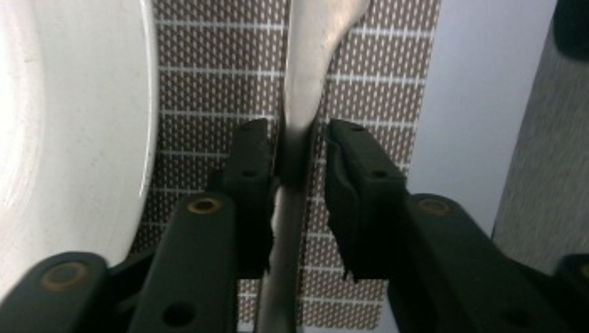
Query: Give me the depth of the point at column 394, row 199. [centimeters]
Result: about 7.7 centimeters
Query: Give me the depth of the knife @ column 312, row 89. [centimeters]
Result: about 10.3 centimeters
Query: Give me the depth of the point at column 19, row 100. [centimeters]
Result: about 10.7 centimeters
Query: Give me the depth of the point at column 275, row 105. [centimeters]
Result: about 10.7 centimeters
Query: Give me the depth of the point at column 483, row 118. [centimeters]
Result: about 11.4 centimeters
